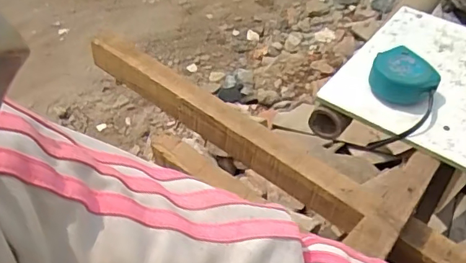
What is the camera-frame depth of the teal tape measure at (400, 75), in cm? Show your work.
Edges: (368, 77), (440, 77)
True span across the line of sight ≈ 9.5 cm
Span in the image = 440 - 368 = 72 px
Focal length ≈ 500 px
Distance from the camera = focal length × true span / span in the image = 500 × 9.5 / 72 = 66.0 cm
